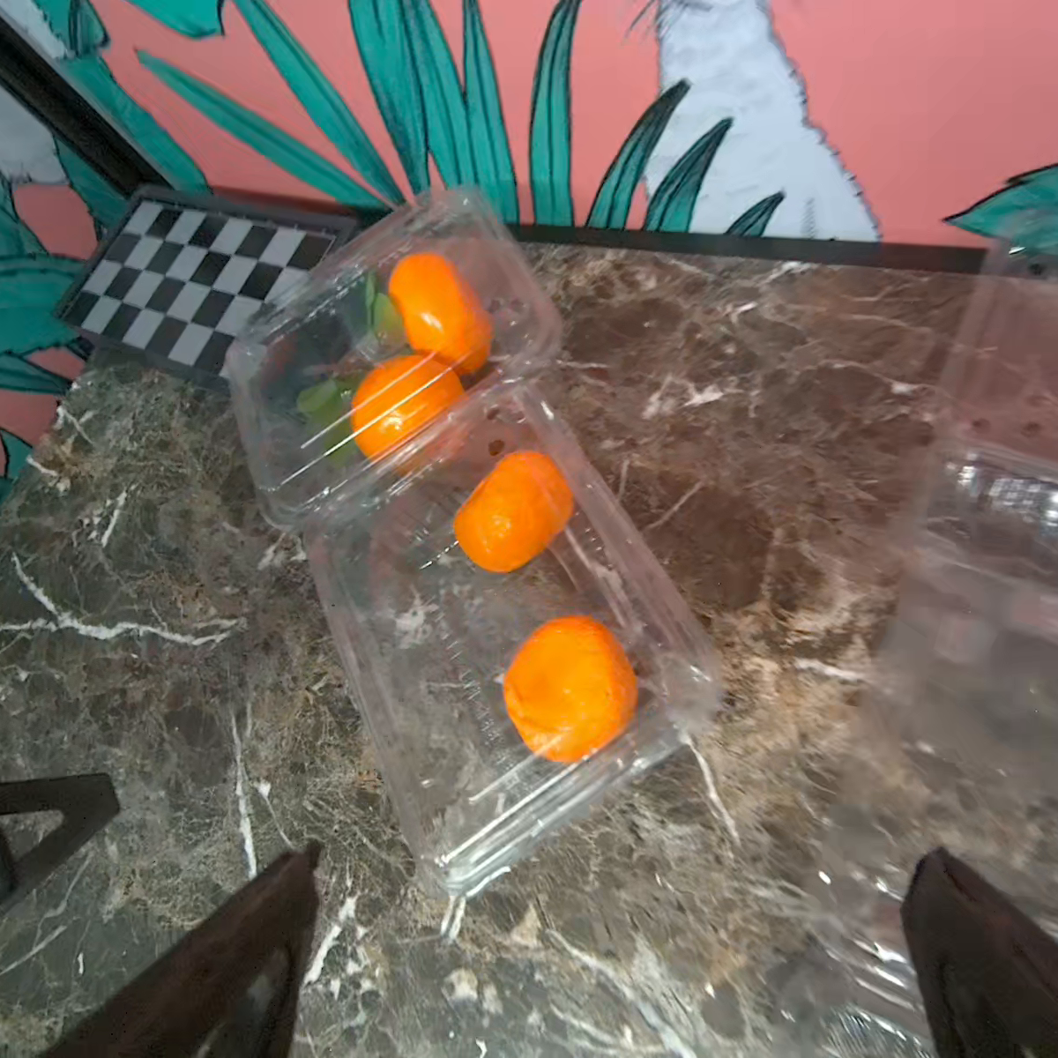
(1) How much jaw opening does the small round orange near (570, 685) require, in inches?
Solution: 2.1 inches
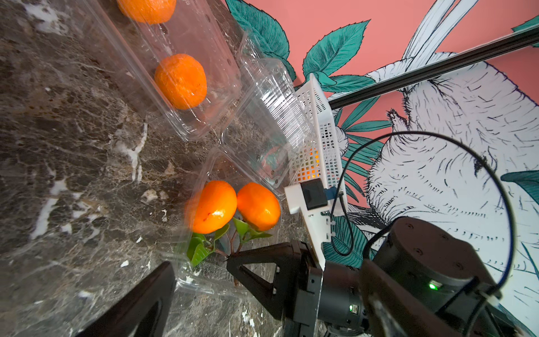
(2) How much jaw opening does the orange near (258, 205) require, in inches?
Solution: 2.2 inches
